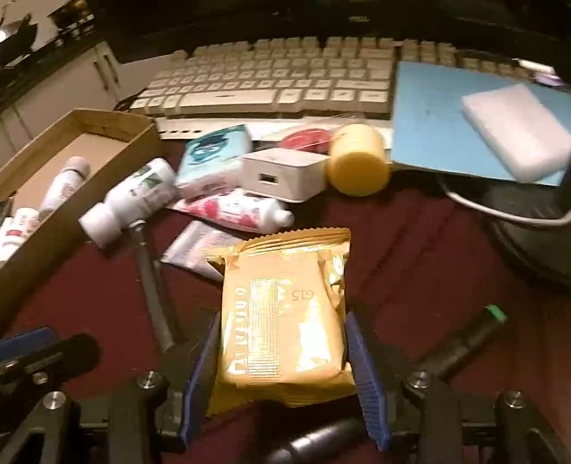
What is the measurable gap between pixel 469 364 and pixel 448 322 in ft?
0.085

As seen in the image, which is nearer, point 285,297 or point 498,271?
point 285,297

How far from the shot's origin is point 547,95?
7.84 inches

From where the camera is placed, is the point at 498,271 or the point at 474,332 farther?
the point at 498,271

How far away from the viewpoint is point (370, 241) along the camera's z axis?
19.5 cm

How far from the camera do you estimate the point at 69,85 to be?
0.894 m

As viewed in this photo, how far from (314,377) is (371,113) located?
0.757ft

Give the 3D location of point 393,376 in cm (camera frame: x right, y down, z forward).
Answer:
(2.8, 3.8, 7.8)

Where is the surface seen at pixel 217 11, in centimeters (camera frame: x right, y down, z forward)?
(-8.0, -25.8, 32.3)

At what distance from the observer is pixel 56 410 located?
5.8 centimetres

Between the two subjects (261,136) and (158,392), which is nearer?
(158,392)

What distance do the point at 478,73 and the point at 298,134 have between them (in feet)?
0.559

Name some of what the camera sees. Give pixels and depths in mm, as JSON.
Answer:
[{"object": "maroon cloth", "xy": [424, 240], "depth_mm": 188}]

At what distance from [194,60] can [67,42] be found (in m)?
1.051

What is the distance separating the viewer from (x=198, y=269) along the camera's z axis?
0.197 metres

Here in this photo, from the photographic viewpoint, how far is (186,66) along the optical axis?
358mm

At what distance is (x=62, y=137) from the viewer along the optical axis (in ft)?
1.178

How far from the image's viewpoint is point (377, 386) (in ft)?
0.245
